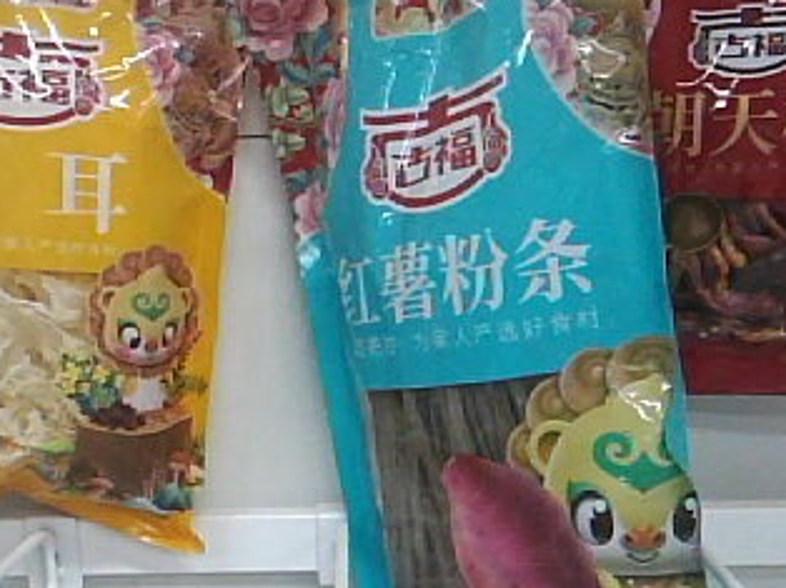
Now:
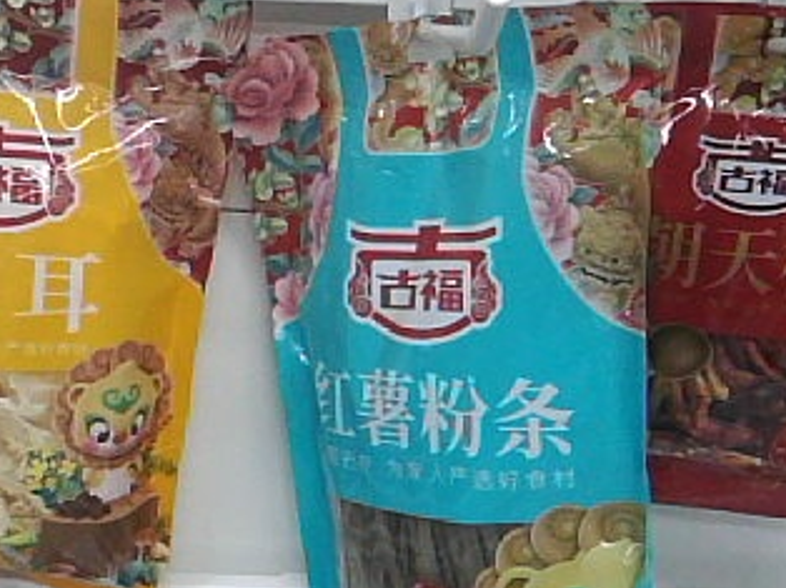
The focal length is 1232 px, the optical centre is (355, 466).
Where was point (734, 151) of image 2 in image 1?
[725, 20]
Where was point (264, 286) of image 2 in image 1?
[284, 207]
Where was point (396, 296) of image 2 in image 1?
[411, 172]
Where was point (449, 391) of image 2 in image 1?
[468, 248]
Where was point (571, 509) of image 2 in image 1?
[598, 351]
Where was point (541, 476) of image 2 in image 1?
[565, 318]
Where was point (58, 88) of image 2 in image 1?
[83, 2]
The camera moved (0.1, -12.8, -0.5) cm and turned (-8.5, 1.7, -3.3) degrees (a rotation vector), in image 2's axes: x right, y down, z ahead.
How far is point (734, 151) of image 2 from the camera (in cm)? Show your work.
Match in image 1: (725, 20)
Lens distortion: small
With the camera's turn undone = (725, 20) rotated by (8.5, -1.7, 3.3) degrees = (741, -172)
Disparity in y = -172 - 151 = -323 px
Pixels from centre = -172 - 466 = -638 px
Depth = (focal length * move down - pixels from centre * move ahead) / disparity = (1232 * (-12.8) - (-638) * (-0.5)) / (-323) = (-15769.6 - 319) / (-323) = -16088.6 / (-323) = 49.8 cm
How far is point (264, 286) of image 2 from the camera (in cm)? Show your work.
Match in image 1: (284, 207)
Lens distortion: small
With the camera's turn undone = (284, 207) rotated by (8.5, -1.7, 3.3) degrees = (264, 3)
Disparity in y = 3 - 286 = -283 px
Pixels from centre = 3 - 466 = -463 px
Depth = (focal length * move down - pixels from centre * move ahead) / disparity = (1232 * (-12.8) - (-463) * (-0.5)) / (-283) = (-15769.6 - 231.5) / (-283) = -16001.1 / (-283) = 56.5 cm
